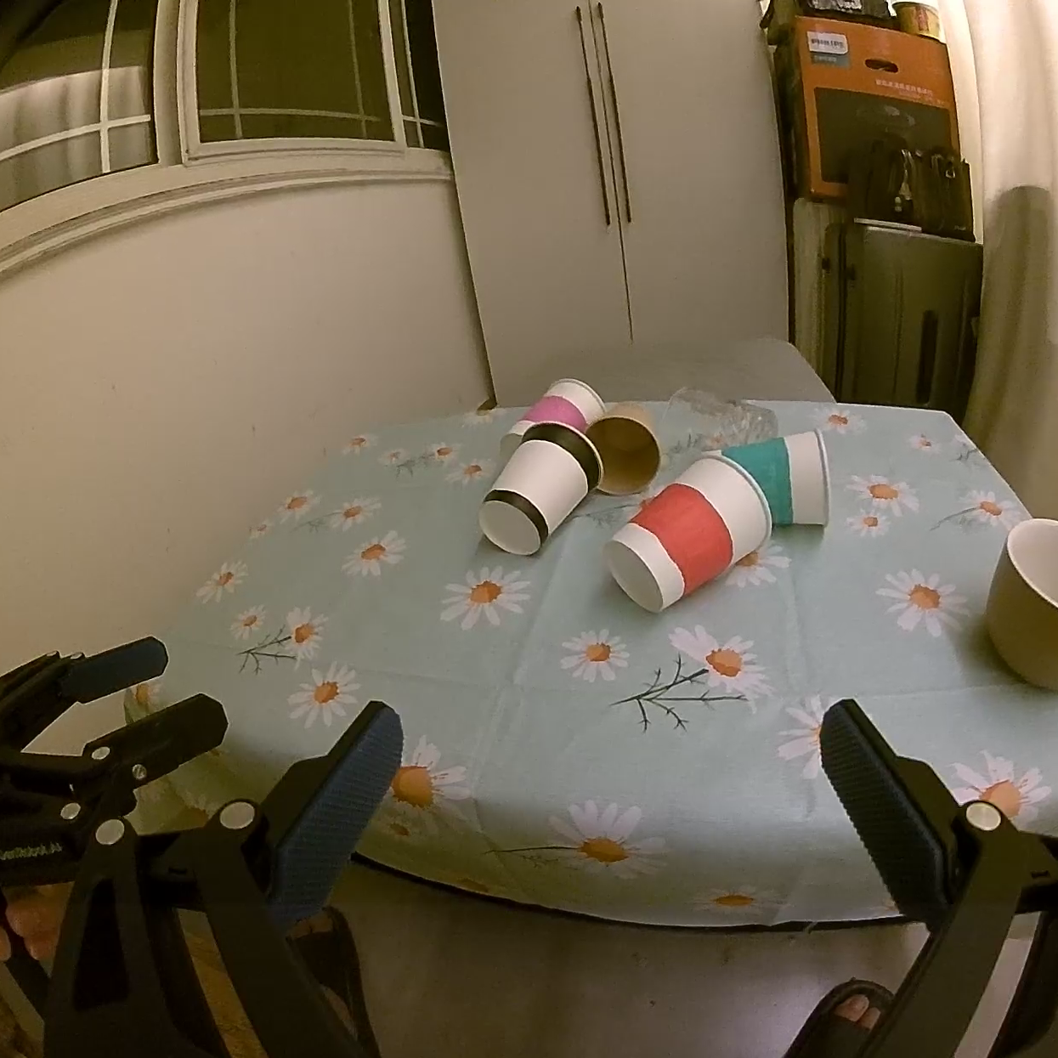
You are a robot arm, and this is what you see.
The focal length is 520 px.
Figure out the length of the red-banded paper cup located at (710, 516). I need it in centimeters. Approximately 10.6 centimetres.
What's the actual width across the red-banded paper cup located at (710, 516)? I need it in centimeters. Approximately 6.1 centimetres.
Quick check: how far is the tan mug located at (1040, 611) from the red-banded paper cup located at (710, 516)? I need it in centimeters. Approximately 20.0 centimetres.
